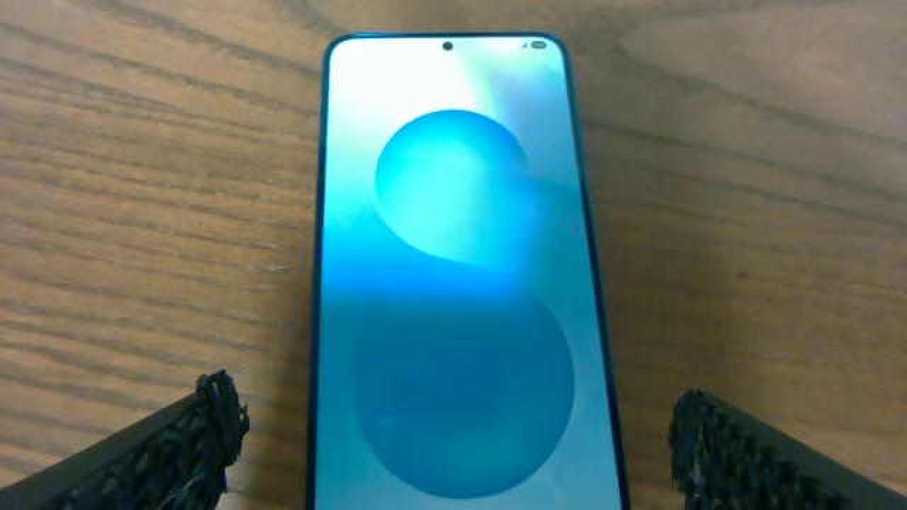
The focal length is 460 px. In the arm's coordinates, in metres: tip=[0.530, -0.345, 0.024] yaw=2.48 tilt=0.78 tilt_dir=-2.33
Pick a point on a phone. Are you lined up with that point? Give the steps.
Phone: pixel (454, 255)
Spot straight below the gripper: (447, 417)
Gap right in the image ≈ 0.001 m
Gap up in the image ≈ 0.039 m
Image right, in the arm's axes = (cos(yaw), sin(yaw)) = (cos(2.48), sin(2.48)) = (-0.789, 0.614)
Image up, in the arm's axes = (-sin(yaw), cos(yaw)) = (-0.614, -0.789)
Move = gap right * image right + gap up * image up = 0.001 * (-0.789, 0.614) + 0.039 * (-0.614, -0.789) = (-0.025, -0.030) m
Goal = tip + move = (0.530, -0.345) + (-0.025, -0.030) = (0.505, -0.375) m
Length of the move = sqrt((-0.025)^2 + (-0.030)^2) = 0.039 m
Lined up (within 0.02 m)? 0.039 >= 0.02, so no
